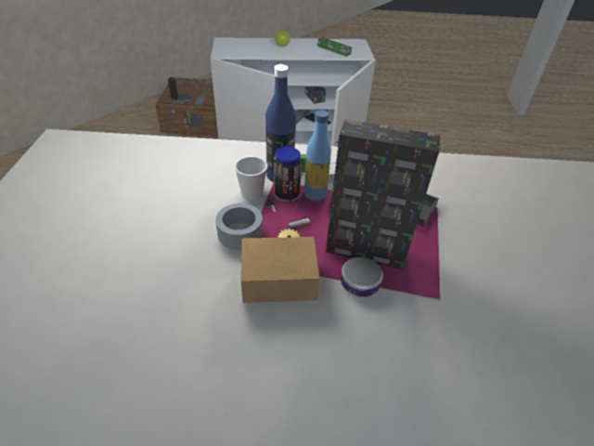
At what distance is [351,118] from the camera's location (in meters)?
2.221

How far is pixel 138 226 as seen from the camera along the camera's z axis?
1.023 meters

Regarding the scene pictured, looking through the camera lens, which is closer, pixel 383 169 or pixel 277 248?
pixel 383 169

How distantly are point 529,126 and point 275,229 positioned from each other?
9.262 feet

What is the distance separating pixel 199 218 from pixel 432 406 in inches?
25.50

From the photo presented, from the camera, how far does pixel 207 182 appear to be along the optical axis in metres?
1.150

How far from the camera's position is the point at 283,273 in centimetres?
84.0

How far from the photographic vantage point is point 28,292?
0.876 m

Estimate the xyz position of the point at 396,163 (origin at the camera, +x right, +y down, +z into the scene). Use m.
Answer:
(0.179, -0.105, 0.776)

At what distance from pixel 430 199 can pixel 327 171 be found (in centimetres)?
27.9

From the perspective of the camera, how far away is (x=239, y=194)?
3.670ft

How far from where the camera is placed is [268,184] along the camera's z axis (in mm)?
1153

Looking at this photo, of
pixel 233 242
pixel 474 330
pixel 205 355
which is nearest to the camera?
pixel 205 355

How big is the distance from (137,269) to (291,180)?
1.324 ft

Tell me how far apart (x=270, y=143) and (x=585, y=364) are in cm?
80.2

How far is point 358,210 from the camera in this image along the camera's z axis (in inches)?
34.29

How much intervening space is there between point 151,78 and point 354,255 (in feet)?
9.126

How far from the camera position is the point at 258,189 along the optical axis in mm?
1077

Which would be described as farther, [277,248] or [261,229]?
[261,229]

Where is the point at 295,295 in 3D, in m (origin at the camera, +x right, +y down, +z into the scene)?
(-0.003, 0.143, 0.864)

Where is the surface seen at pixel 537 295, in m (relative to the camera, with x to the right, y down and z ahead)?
(0.508, 0.152, 0.915)

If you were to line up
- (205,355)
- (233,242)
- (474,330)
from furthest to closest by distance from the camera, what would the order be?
(233,242) > (474,330) > (205,355)
